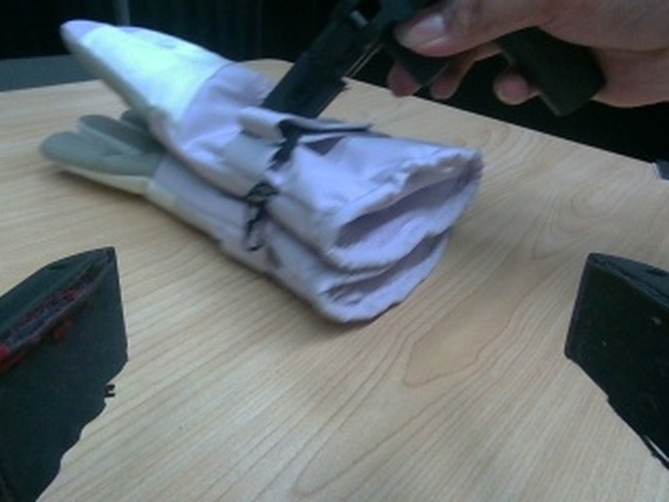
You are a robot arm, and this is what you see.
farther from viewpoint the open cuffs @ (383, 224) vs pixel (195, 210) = Pixel (195, 210)
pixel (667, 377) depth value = 72 mm
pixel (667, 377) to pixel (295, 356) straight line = 126 mm
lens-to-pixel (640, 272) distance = 81 mm
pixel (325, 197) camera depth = 172 mm
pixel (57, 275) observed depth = 70 mm
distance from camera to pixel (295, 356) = 177 mm
